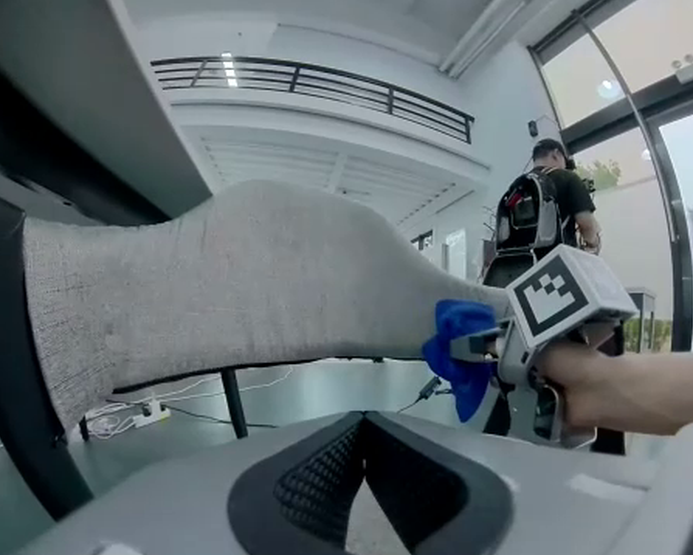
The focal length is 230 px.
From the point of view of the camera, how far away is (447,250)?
10.484 feet

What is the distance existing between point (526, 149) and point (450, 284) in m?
3.060

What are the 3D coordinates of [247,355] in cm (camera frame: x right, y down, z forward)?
(-11.3, 8.6, 24.7)

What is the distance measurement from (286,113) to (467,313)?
2885 millimetres

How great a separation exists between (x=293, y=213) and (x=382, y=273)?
6.47 inches

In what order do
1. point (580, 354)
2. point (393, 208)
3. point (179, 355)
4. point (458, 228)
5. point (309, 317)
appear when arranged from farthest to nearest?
point (393, 208)
point (458, 228)
point (309, 317)
point (179, 355)
point (580, 354)

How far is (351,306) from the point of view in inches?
13.56

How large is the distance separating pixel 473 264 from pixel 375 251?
8.890 ft

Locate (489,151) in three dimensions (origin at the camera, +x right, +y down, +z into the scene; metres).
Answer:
(1.956, -1.839, 2.789)

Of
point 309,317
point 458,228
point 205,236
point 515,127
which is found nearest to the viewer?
point 205,236

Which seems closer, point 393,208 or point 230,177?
point 230,177

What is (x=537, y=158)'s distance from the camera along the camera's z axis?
979mm

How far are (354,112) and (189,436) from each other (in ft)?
10.177

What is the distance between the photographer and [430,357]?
0.283 m

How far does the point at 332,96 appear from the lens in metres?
2.697

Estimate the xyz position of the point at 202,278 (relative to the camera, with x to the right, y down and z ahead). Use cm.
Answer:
(-14.5, -0.1, 21.9)

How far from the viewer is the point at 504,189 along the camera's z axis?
2533mm

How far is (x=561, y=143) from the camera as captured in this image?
6.004ft

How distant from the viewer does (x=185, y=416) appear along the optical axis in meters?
0.916

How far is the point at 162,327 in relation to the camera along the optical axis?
6.81 inches

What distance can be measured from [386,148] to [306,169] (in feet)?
4.850

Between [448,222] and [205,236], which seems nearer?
[205,236]

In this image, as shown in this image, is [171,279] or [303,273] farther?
[303,273]
